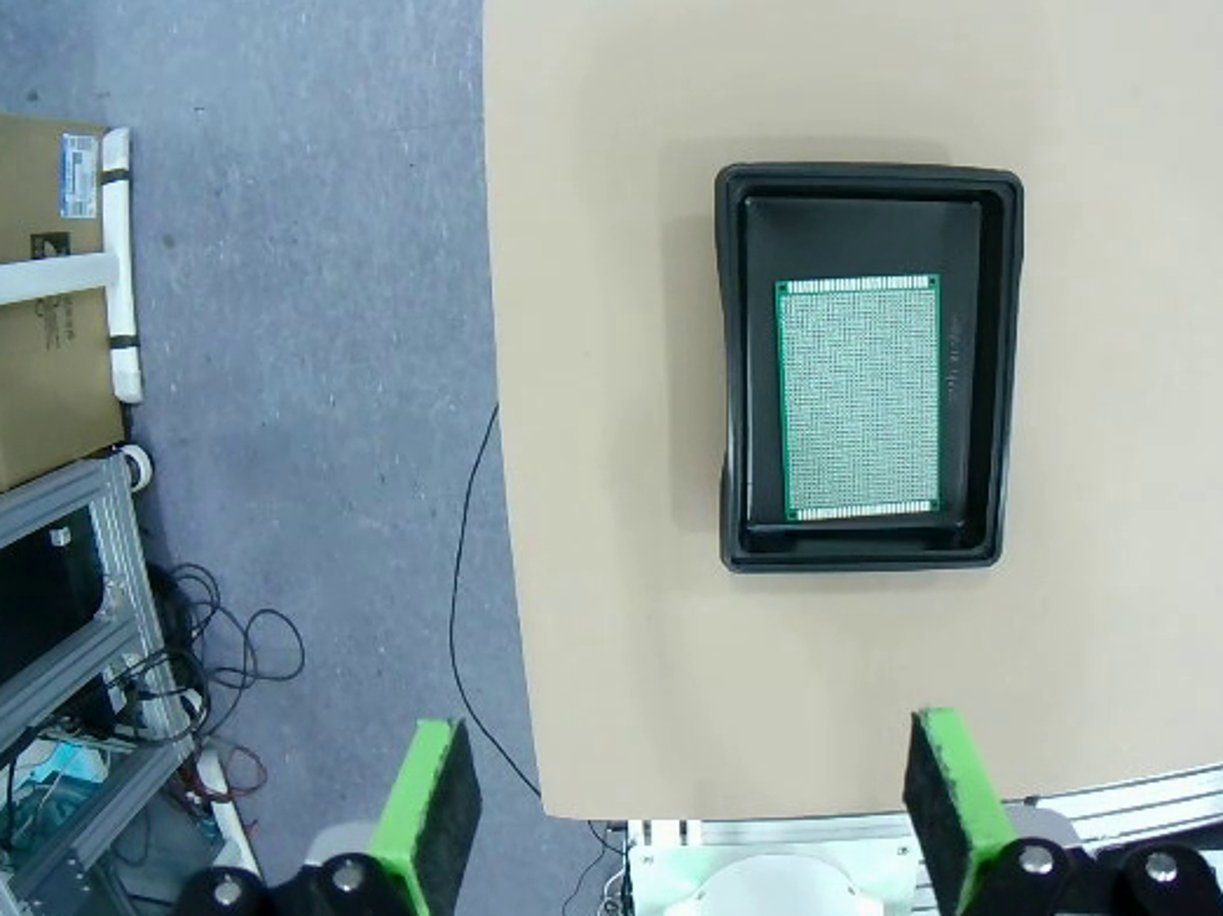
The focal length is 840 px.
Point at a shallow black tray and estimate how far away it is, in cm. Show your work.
Position in the image: (793, 219)
Endpoints: (868, 165), (868, 568)
Apparent size = 568 - 165 = 403 px
Actual size ≈ 18.8 cm
Distance from the camera = focal length × actual size / apparent size = 840 × 18.8 / 403 = 39.2 cm
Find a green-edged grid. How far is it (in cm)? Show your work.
Position in the image: (861, 336)
Endpoints: (857, 276), (868, 515)
Apparent size = √((868 - 857)² + (515 - 276)²) = 239 px
Actual size ≈ 11.9 cm
Distance from the camera = focal length × actual size / apparent size = 840 × 11.9 / 239 = 41.8 cm
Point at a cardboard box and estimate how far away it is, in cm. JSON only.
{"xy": [26, 392], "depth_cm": 103.2}
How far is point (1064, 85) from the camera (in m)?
0.362
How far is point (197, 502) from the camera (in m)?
1.346
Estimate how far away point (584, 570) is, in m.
0.434
